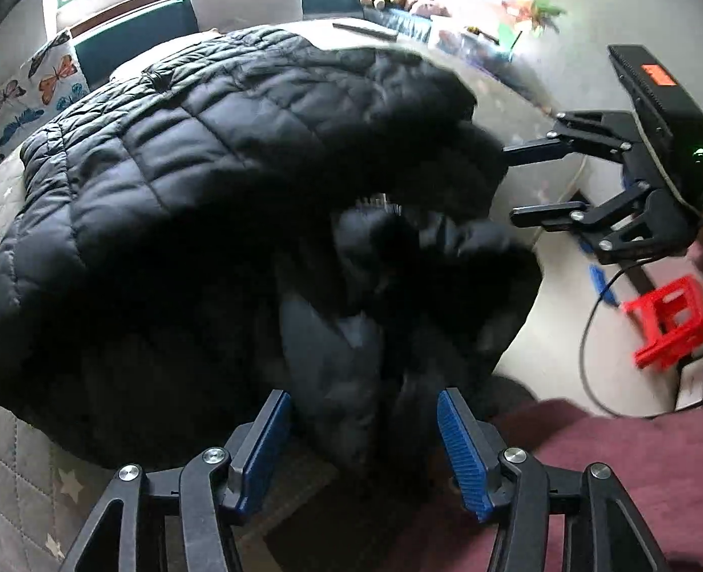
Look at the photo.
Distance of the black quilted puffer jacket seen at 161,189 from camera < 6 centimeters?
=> No.
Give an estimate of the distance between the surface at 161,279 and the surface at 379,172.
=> Roughly 16 centimeters in a straight line.
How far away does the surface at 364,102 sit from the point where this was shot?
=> 20 centimeters, roughly.
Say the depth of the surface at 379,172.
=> About 21 centimeters from the camera.
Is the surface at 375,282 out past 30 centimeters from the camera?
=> No.
